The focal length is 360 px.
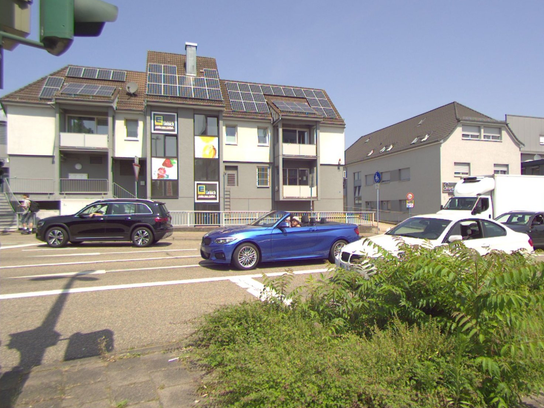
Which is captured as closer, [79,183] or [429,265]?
[429,265]

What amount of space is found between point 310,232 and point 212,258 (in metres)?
2.62

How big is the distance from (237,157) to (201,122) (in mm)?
4602

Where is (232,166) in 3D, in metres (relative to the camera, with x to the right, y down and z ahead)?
(-3.04, -2.76, 28.09)

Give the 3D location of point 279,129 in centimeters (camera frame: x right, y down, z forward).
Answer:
(56, -546, 2754)

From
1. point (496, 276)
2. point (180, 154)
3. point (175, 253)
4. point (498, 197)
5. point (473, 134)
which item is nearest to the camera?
point (496, 276)

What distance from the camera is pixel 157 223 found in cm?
1304

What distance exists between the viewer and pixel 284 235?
8.84m

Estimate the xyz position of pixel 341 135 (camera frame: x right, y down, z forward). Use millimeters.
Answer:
(5825, -5564, 30484)

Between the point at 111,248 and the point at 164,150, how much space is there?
52.3 feet

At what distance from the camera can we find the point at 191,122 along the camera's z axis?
24673 mm

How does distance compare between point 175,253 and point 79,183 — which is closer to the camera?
point 175,253

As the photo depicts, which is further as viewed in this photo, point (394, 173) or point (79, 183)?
point (394, 173)

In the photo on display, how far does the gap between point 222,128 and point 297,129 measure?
23.9ft

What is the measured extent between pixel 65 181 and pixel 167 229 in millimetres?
15645

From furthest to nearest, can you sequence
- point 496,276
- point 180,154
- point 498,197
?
point 180,154 > point 498,197 > point 496,276

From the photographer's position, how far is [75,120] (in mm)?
25114

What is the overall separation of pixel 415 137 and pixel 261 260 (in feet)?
110

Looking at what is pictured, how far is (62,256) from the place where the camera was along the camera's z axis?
9816 millimetres

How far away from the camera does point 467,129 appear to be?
34.6 meters

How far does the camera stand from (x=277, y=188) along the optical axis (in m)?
27.5

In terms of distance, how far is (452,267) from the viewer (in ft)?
12.4

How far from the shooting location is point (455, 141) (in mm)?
33967
